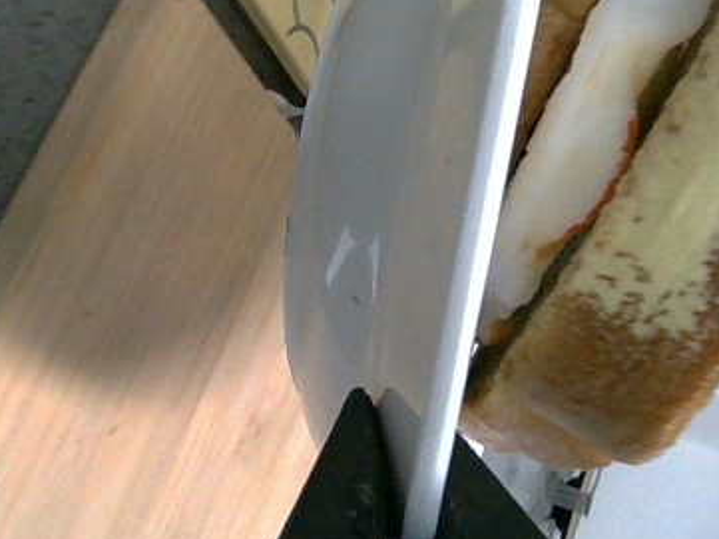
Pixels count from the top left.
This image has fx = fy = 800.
Depth-wise, the point at (239, 30) exceeds the point at (708, 50) by 13.5 centimetres.
Comparing how far the point at (74, 22) and the point at (222, 376) are from the camera, the nearer is the point at (74, 22).
Along the camera's viewing axis, the point at (20, 28) is 17.2 centimetres out.
Taking depth into account, the point at (467, 486) and the point at (694, 92) are 5.6 centimetres apart.
The z-distance from the camera to the point at (467, 486) is 8.0 centimetres.
The distance from the camera to the point at (694, 92) is 10.0 centimetres.
